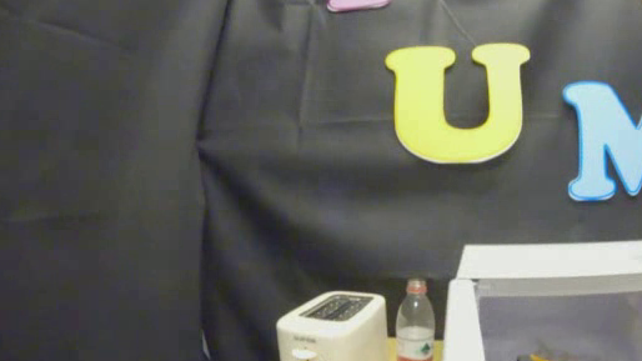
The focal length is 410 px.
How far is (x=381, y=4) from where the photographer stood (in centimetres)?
100.9

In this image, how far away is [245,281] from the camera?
101.7cm

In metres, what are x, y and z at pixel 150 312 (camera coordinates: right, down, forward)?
(-0.413, 0.334, 0.826)

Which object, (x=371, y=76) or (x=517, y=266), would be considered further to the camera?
(x=371, y=76)

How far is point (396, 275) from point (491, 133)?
0.44 meters

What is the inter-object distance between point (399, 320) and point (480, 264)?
0.18 metres

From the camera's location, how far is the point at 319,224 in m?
0.95

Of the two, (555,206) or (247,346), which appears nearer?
(555,206)

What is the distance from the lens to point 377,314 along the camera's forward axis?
67.4 centimetres

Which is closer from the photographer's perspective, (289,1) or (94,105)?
(94,105)

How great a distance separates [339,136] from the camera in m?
0.96

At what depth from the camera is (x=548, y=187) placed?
801mm

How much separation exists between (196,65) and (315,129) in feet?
1.32

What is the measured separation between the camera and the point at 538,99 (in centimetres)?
82.8

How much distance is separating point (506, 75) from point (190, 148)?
2.693ft

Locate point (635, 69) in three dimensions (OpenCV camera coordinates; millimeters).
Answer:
(776, -340, 746)

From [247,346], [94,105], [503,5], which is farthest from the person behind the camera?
[247,346]

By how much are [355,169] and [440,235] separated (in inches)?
10.42

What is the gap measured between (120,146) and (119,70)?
194 mm

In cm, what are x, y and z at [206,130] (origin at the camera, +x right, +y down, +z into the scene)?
(-31.8, -15.3, 106.1)

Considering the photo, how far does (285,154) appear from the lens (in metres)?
0.99

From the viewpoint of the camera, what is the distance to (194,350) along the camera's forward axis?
0.91m

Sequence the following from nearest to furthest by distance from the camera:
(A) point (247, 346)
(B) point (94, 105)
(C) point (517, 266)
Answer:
(C) point (517, 266) < (B) point (94, 105) < (A) point (247, 346)
